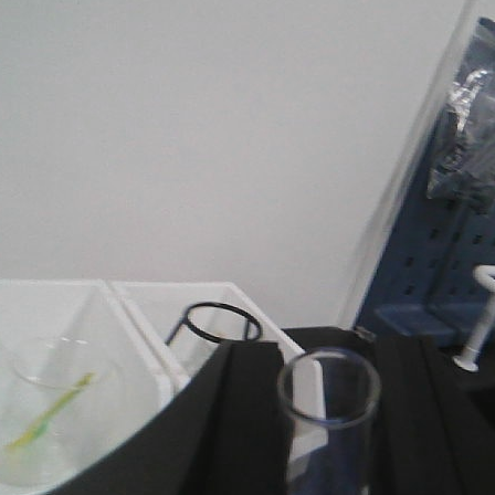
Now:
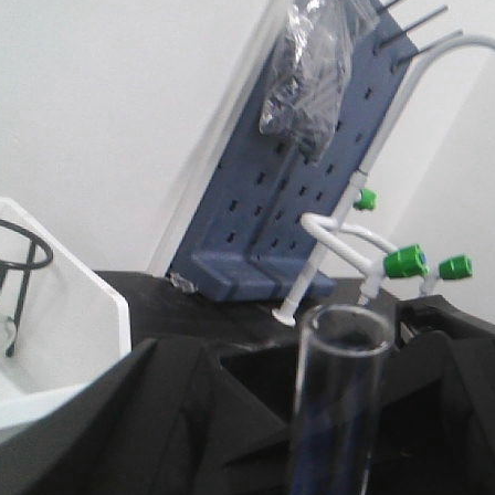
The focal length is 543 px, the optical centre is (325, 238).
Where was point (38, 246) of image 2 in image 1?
[251, 324]
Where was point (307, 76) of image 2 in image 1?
[471, 141]
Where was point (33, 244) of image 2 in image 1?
[248, 322]
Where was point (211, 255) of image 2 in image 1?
[392, 308]
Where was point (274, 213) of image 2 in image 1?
[450, 264]
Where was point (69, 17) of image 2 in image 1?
[267, 134]
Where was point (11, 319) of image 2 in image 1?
hidden
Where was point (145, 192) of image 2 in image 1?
[332, 258]
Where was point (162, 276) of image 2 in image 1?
[350, 329]
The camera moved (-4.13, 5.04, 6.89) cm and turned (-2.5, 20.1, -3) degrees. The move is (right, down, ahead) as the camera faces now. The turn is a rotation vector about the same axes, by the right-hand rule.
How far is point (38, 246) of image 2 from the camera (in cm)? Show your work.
In image 1: (251, 324)
Lens distortion: small
Without the rotation = (251, 324) rotated by (2.5, -20.1, 3) degrees = (35, 299)
Parallax in y = 299 − 246 = 53 px
Pixels from centre = 299 − 238 = 61 px
Depth = (focal length × move down − pixels from centre × move ahead) ÷ parallax = (543 × 5.04 − 61 × 6.89) ÷ 53 = (2736.72 − 420.29) ÷ 53 = 2316.43 ÷ 53 = 43.7 cm
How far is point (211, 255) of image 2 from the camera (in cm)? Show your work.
In image 1: (392, 308)
Lens distortion: small
Without the rotation = (392, 308) rotated by (2.5, -20.1, 3) degrees = (196, 283)
Parallax in y = 283 − 255 = 28 px
Pixels from centre = 283 − 238 = 45 px
Depth = (focal length × move down − pixels from centre × move ahead) ÷ parallax = (543 × 5.04 − 45 × 6.89) ÷ 28 = (2736.72 − 310.05) ÷ 28 = 2426.67 ÷ 28 = 86.7 cm
